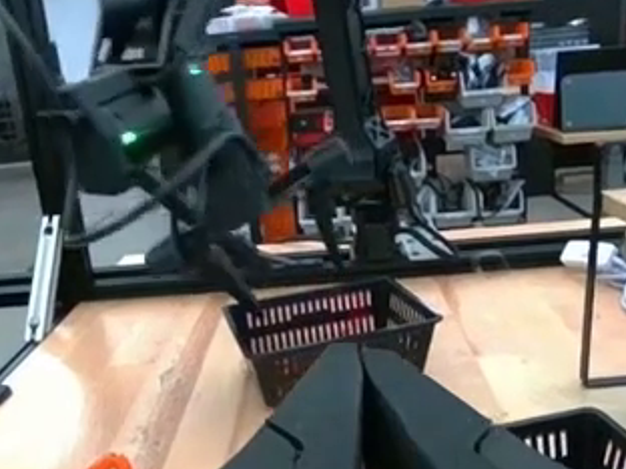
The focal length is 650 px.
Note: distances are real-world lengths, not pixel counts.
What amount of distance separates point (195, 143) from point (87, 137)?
0.244ft

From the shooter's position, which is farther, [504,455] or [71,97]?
[71,97]

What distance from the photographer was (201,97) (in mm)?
462

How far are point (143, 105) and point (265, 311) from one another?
20.9 cm

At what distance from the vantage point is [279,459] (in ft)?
0.212

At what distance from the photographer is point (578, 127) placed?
84.12 inches

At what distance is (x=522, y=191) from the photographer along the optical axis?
2.256m

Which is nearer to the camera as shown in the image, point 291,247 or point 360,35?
point 360,35

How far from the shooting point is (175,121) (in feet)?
1.506

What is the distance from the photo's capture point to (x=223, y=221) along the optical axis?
47.2cm

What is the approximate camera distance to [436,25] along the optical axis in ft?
7.063

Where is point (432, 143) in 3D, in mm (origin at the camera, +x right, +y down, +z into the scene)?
(407, -311, 2255)

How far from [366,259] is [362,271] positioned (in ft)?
0.052

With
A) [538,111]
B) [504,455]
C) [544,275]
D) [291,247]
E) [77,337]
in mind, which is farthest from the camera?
[538,111]

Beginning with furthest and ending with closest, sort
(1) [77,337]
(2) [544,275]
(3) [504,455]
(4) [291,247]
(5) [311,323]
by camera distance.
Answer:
(4) [291,247]
(2) [544,275]
(1) [77,337]
(5) [311,323]
(3) [504,455]

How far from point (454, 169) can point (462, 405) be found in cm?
223.9

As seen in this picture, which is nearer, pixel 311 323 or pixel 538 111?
pixel 311 323

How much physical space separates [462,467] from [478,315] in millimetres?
584

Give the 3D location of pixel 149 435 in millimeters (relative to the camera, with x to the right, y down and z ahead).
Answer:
(-119, 146, 462)

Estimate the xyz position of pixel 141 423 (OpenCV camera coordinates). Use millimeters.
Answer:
(-130, 144, 481)

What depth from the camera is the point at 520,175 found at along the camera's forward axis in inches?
87.93

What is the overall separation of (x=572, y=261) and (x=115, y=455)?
51.6cm

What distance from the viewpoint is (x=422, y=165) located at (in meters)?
2.261
